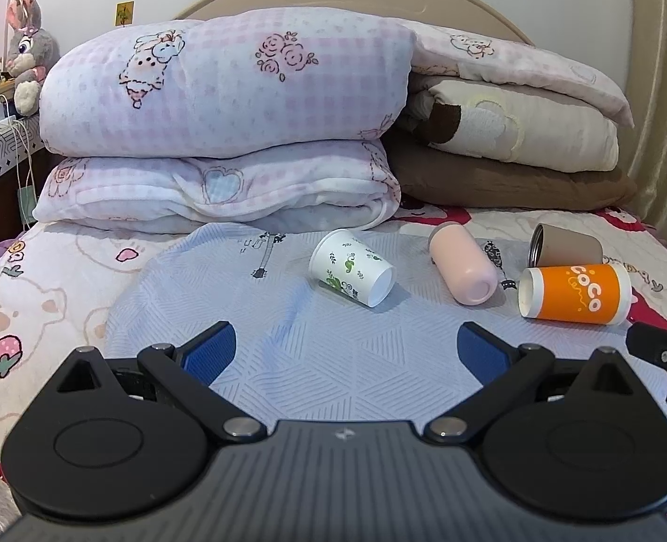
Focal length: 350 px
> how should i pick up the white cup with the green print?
grip it gently around the sides, since it looks like a light cup that could get squashed.
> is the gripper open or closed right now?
it's open
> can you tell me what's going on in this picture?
a black gripper with blue pads is reaching over a bed with a pale blue cloth on it, where a few cups are lying on their sides in front of folded bedding and pillows.
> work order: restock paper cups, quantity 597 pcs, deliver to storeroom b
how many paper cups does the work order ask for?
597 pcs
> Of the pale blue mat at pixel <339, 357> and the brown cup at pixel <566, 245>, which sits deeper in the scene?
The brown cup.
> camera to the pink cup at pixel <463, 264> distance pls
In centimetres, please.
37.8 cm.
